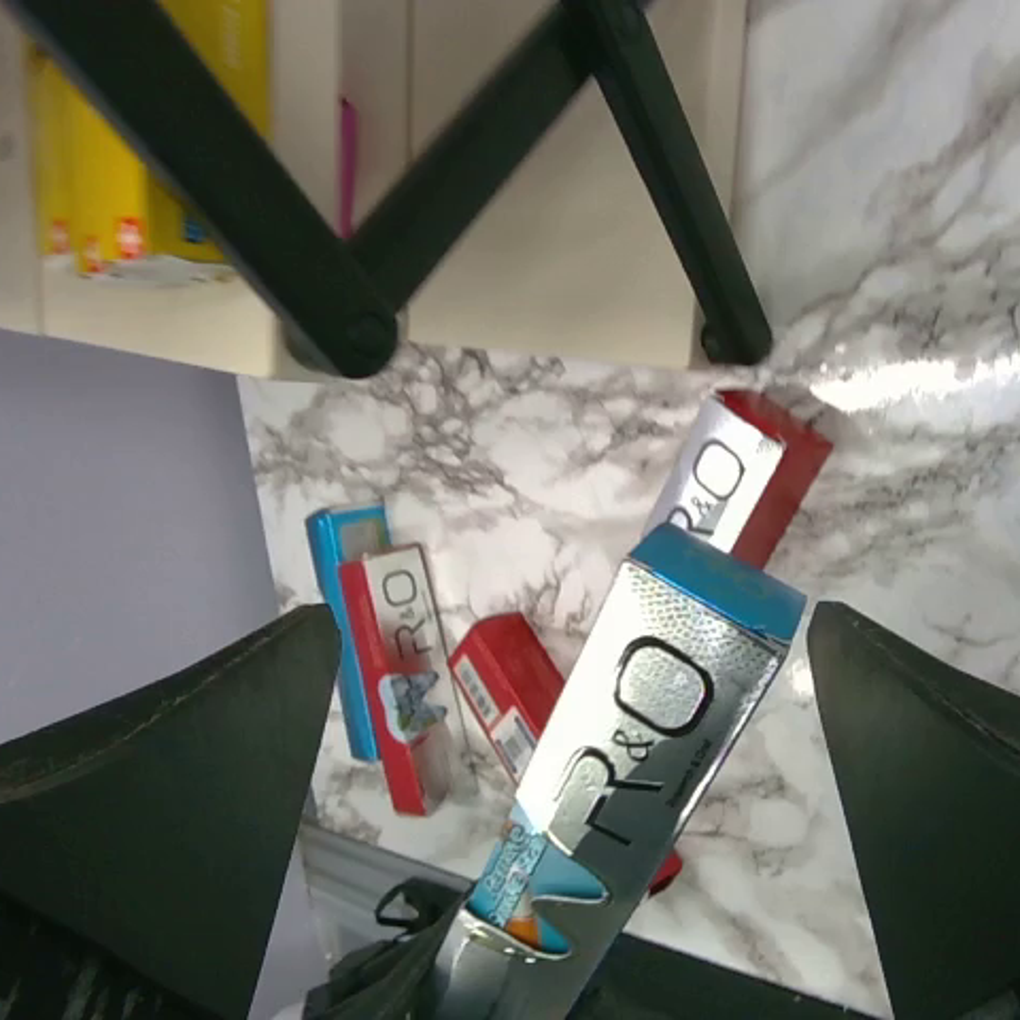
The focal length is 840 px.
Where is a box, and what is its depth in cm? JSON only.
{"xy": [751, 462], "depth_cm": 36.1}
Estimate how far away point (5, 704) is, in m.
0.66
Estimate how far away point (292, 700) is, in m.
0.13
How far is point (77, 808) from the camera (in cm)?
7.6
